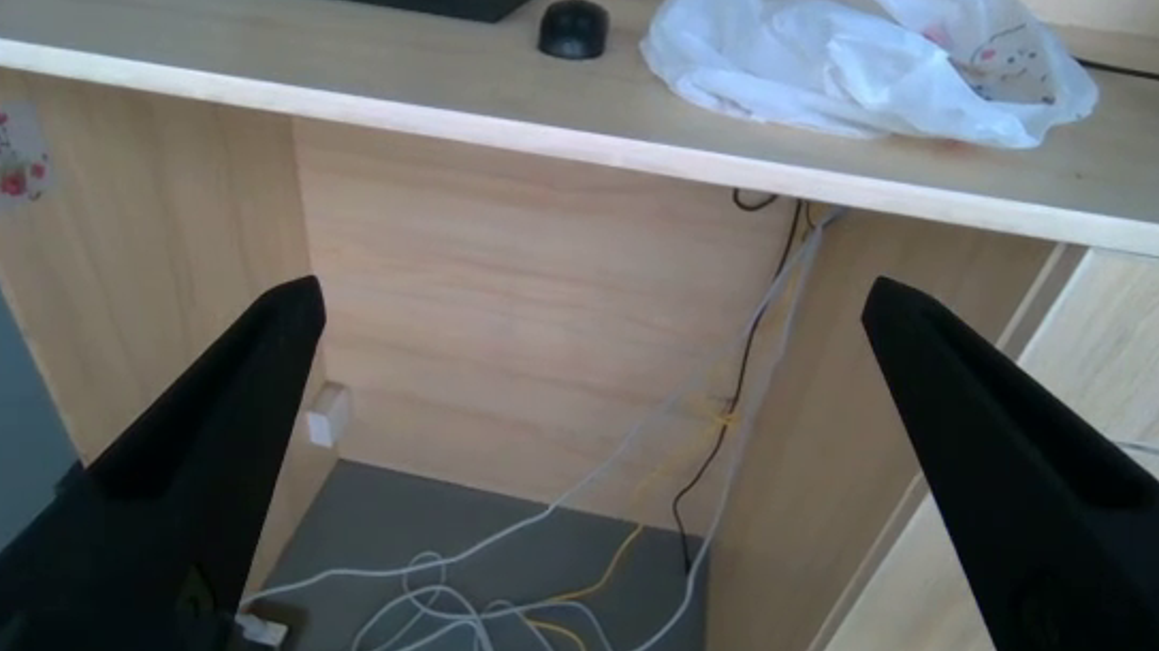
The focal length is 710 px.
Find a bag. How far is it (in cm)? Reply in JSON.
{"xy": [869, 37], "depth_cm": 36.4}
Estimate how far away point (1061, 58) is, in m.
0.450
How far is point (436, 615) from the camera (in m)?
1.144
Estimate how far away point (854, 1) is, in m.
0.582
